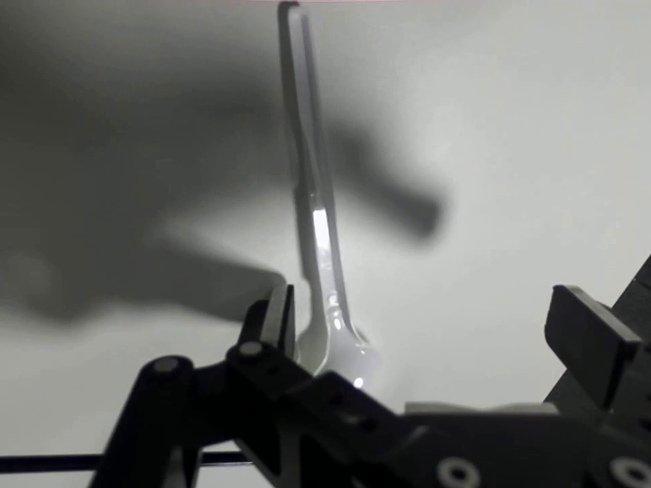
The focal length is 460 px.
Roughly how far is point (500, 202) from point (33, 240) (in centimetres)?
16.0

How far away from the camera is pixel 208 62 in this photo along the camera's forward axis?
0.383ft

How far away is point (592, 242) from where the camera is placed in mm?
225

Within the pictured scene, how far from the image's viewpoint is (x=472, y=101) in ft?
0.512

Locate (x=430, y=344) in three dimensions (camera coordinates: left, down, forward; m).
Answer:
(-0.047, 0.045, 0.209)

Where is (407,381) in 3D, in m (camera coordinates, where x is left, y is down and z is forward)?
(-0.038, 0.064, 0.215)

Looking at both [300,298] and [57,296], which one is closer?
[57,296]

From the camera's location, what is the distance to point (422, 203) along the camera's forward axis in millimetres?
168

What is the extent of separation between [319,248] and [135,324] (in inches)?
2.46

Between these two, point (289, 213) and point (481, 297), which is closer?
point (289, 213)

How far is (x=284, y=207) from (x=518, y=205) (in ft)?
0.335

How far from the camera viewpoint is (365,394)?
0.091m

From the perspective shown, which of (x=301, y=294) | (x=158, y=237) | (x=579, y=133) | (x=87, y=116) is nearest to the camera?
(x=87, y=116)

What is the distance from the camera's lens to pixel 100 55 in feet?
0.351

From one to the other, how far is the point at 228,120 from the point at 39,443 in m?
0.120

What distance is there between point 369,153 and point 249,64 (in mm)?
47

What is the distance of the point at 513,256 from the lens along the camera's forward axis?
205mm

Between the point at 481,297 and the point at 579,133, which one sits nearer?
the point at 579,133

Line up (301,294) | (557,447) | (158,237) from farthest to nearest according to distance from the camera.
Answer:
(301,294)
(158,237)
(557,447)

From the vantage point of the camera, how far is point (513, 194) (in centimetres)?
18.6

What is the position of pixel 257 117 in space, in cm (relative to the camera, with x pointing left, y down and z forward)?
(1.9, -3.5, 12.8)

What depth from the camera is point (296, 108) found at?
13.2 cm

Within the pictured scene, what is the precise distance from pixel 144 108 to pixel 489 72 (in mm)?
108
